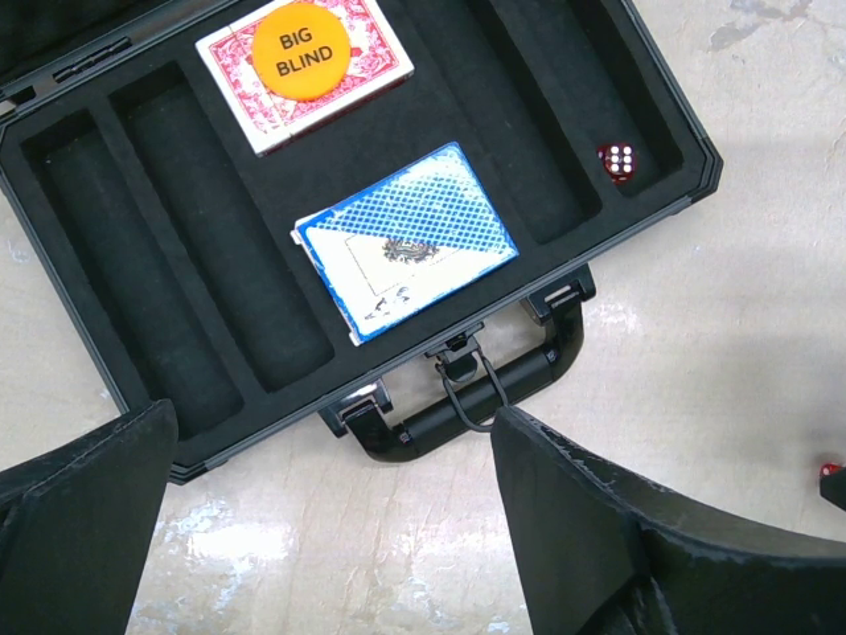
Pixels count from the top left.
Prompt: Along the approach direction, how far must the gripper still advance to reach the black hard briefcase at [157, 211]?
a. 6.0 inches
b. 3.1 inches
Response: a.

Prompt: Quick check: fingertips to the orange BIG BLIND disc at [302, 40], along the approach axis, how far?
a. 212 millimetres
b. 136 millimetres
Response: a.

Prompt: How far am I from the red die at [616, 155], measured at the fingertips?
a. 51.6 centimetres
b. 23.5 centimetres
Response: b.

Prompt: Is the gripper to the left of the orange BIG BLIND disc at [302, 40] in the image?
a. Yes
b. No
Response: b.

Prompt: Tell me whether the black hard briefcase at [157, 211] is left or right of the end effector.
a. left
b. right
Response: a.

